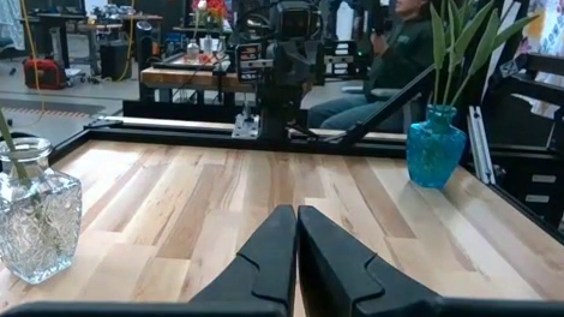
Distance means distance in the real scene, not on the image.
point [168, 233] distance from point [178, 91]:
1473 mm
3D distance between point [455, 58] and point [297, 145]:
322 mm
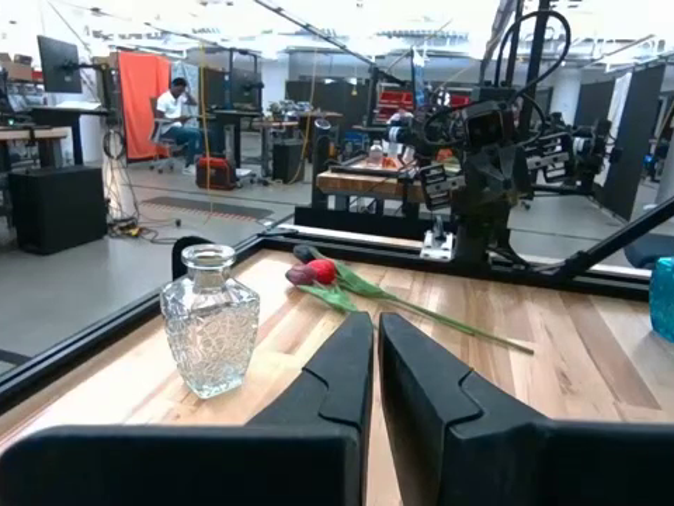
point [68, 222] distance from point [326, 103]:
2686 mm
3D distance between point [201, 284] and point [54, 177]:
3458 mm
